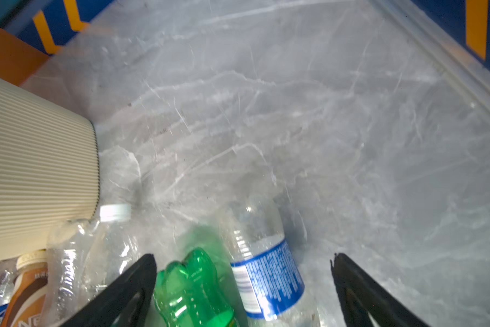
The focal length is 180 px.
In order to align with the green bottle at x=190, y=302, should the arm translate left or right?
A: left
B: right
Answer: A
In order to align with the blue label at x=270, y=285, should the arm translate left or right?
A: left
B: right
Answer: B
How far away from the viewer does the blue label at x=270, y=285 sit?
A: 57 cm
B: 14 cm
C: 28 cm
D: 113 cm
Answer: B
how far till the fingertips are even with the green bottle
A: 7 cm
B: 2 cm
C: 5 cm
D: 3 cm
Answer: D
In image space from the wrist cam, does the gripper go up or down toward the green bottle?
A: up
B: down
Answer: B
